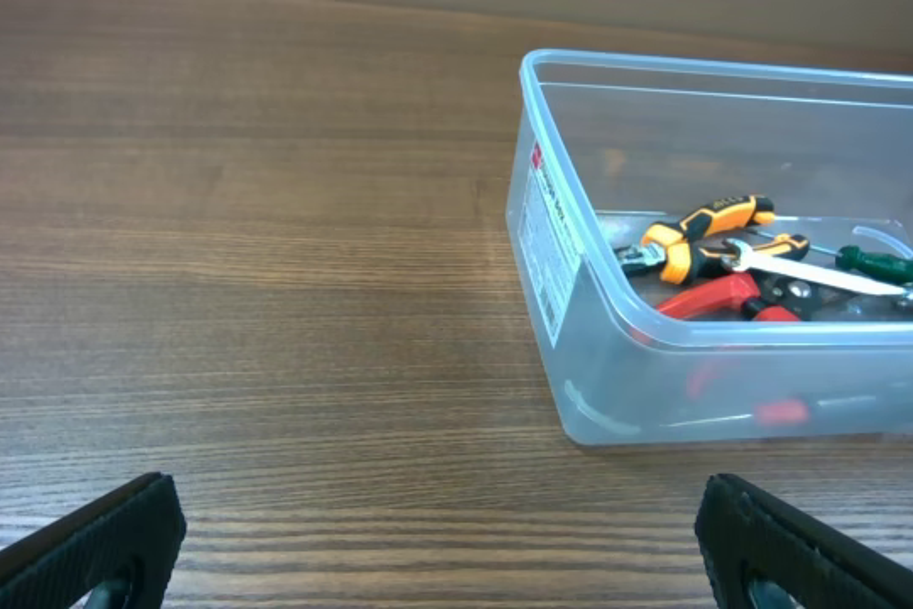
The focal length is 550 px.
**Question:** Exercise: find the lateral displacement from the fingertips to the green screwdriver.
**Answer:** 267 mm to the right

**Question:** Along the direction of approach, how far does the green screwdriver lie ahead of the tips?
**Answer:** ~236 mm

